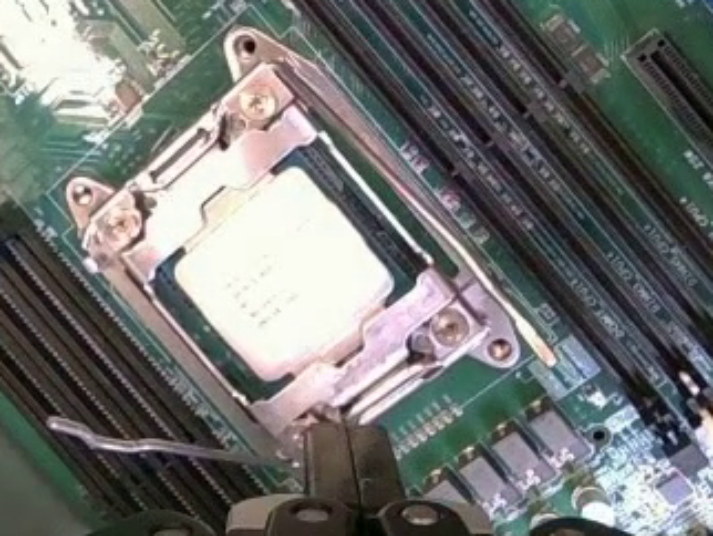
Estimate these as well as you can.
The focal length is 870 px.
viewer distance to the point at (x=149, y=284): 0.21 meters.
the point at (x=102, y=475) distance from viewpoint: 0.23 meters.
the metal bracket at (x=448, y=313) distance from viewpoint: 0.21 meters.
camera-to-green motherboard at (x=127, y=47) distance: 0.20 meters.
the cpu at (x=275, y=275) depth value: 0.21 meters.
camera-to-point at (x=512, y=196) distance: 0.20 meters.
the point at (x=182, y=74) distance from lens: 0.21 meters.
